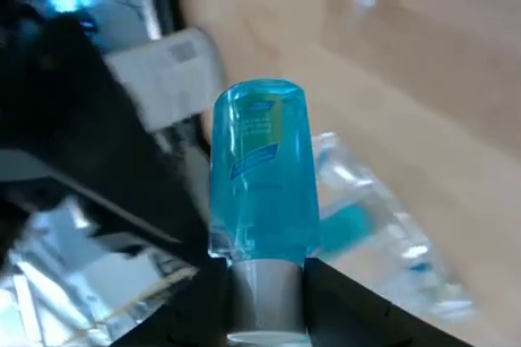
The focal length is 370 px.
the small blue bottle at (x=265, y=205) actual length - 0.076m
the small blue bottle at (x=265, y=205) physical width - 0.031m
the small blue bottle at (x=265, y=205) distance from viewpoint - 0.101m
